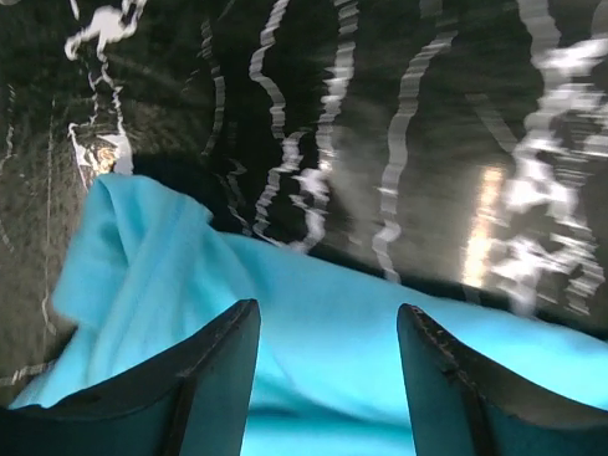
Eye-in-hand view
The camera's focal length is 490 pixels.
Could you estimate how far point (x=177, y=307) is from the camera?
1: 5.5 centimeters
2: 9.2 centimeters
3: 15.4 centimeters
3
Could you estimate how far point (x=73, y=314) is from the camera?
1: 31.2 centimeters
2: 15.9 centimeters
2
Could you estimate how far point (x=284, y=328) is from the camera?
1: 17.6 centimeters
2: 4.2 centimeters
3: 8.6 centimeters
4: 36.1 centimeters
1
